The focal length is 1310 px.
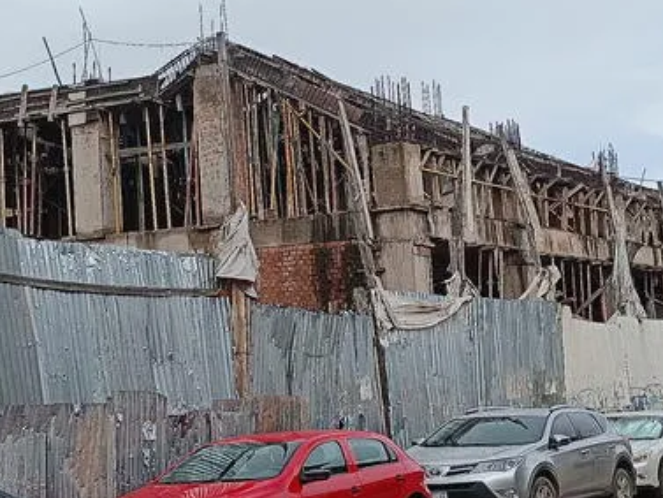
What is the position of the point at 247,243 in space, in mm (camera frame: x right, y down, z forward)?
(-1160, -73, 18005)

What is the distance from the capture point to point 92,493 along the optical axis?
14.7 meters

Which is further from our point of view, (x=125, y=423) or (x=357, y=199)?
(x=357, y=199)

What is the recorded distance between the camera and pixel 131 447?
15.3 meters

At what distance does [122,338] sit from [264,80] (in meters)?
13.9

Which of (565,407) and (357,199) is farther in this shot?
(357,199)

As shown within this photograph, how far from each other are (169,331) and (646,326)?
16.9 meters

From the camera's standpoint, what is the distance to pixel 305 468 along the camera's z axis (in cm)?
1299

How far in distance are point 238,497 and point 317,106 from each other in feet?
56.2

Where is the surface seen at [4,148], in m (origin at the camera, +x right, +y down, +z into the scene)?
(-8.05, -2.47, 32.32)

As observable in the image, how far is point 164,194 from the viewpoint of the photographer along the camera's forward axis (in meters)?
30.7

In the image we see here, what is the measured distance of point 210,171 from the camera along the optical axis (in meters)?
29.4

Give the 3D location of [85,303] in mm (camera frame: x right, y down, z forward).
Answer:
(-2939, 651, 15664)

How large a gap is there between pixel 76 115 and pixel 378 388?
13.6 m

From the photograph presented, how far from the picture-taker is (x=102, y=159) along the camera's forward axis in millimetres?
30824

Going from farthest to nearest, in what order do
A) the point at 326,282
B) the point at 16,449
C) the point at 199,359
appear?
1. the point at 326,282
2. the point at 199,359
3. the point at 16,449

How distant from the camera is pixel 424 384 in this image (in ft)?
70.8

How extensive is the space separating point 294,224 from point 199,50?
494cm

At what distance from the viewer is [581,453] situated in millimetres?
17011

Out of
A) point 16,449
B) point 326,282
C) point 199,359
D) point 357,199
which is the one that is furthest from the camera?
point 326,282

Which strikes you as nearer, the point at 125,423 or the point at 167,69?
the point at 125,423

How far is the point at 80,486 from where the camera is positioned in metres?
14.5

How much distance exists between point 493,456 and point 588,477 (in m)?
1.83
